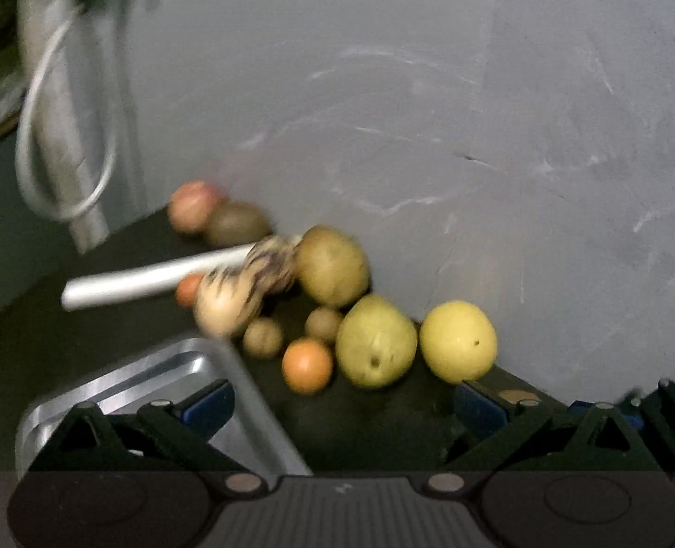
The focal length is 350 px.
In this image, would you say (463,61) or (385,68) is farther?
(385,68)

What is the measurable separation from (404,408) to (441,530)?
0.18 metres

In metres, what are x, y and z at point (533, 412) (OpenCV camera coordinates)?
(0.058, 0.040, 0.084)

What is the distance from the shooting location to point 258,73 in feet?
0.80

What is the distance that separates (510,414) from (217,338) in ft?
0.66

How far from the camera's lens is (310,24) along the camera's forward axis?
0.19 metres

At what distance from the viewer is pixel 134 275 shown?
0.929ft

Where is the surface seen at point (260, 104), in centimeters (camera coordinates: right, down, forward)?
(-6.6, -14.5, 26.3)

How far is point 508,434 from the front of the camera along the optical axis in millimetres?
74

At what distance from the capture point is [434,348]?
0.677ft

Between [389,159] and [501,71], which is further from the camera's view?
[389,159]

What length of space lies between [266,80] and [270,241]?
0.438 feet

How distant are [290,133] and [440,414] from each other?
23.8 centimetres

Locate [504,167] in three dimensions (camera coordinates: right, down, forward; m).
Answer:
(0.092, -0.060, 0.169)

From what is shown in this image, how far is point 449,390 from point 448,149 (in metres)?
0.16

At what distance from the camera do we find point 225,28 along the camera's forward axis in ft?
0.77

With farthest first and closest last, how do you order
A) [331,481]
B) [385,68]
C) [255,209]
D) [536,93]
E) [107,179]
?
[107,179] > [255,209] > [385,68] > [536,93] > [331,481]

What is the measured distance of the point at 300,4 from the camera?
7.17 inches

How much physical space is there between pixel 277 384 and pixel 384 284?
0.12 m

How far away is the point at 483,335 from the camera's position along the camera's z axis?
195mm

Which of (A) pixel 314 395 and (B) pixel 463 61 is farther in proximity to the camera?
(A) pixel 314 395

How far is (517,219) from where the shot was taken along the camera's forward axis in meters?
0.18

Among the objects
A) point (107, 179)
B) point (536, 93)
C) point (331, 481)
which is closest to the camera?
point (331, 481)
